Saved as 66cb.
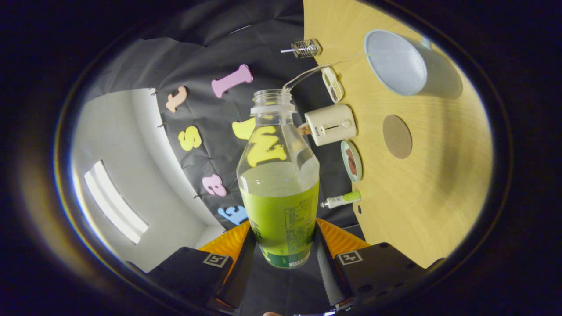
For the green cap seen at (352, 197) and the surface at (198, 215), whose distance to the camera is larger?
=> the surface at (198, 215)
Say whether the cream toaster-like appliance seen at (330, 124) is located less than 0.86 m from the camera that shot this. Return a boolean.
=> true
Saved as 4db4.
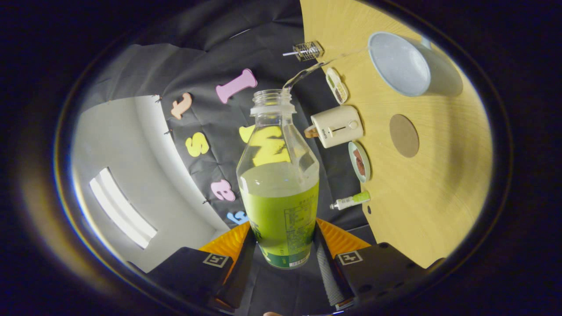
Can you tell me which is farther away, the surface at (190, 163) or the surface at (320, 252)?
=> the surface at (190, 163)
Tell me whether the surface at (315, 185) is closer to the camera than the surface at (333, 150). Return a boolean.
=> true
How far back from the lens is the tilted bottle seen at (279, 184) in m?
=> 0.081 m
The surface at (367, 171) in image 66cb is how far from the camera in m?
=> 0.530 m
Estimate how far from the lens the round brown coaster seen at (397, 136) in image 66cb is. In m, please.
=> 0.228 m
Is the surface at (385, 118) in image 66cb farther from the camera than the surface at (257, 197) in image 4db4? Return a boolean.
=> true
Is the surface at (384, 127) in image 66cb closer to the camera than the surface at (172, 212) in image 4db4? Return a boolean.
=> true
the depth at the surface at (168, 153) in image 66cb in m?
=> 0.956 m
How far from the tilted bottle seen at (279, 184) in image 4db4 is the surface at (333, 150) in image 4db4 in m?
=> 0.722 m
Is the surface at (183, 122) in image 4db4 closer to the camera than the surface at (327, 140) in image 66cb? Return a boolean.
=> false
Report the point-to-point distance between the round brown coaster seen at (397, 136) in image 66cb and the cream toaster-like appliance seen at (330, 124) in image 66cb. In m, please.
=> 0.271 m
